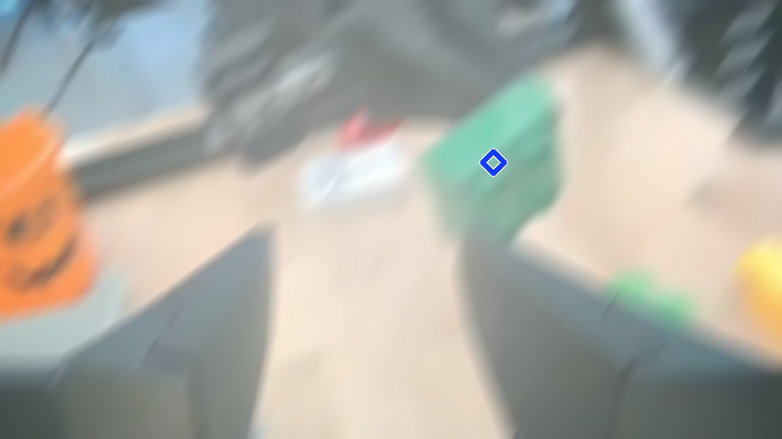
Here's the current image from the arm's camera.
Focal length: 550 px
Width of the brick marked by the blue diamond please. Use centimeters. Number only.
4.5
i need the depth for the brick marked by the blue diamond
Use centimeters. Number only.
15.1
